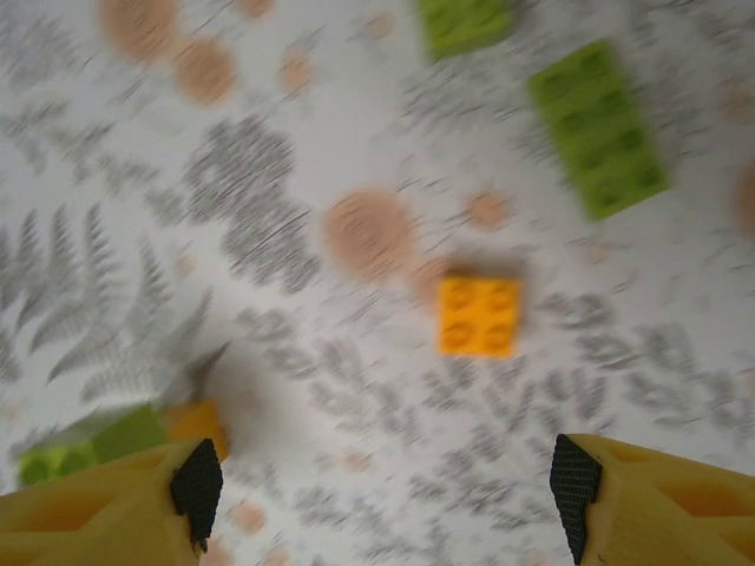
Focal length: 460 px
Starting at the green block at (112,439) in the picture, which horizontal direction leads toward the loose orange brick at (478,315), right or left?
Right
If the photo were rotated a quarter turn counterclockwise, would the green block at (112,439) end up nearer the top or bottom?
Bottom
